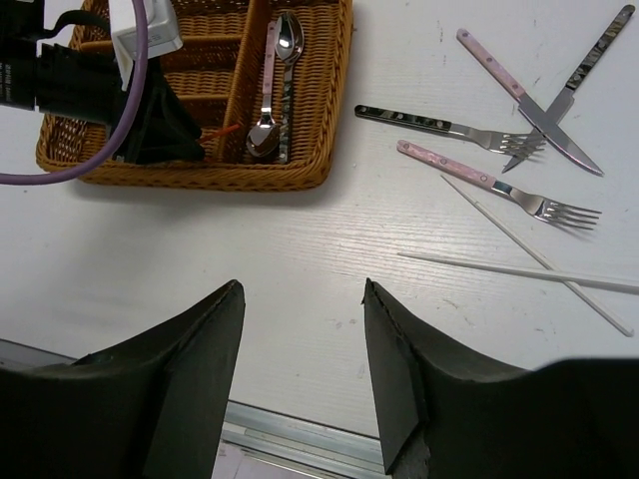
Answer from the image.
(1) fingertips to the knife at (531, 110), forward component along the gripper's axis only? Roughly is fine. Don't use digits.
Solution: twelve inches
(2) Is the knife at (531, 110) to the gripper's left or to its right?
Solution: right
